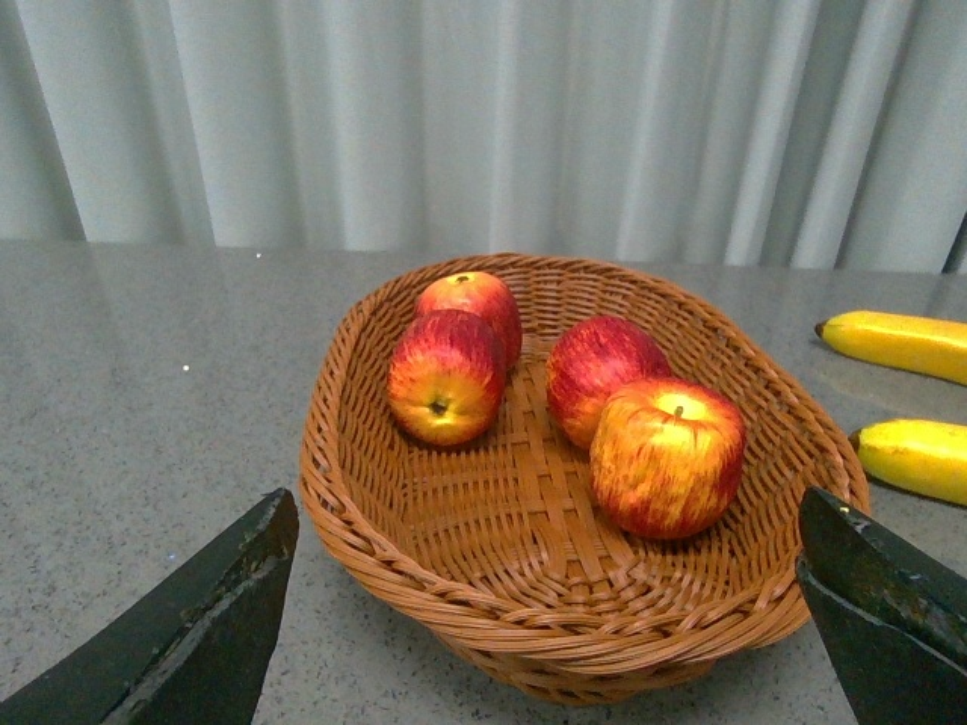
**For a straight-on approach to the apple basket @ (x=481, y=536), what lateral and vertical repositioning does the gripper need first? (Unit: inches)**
0 to the left and 6 down

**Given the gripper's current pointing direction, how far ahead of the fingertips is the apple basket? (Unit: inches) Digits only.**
5

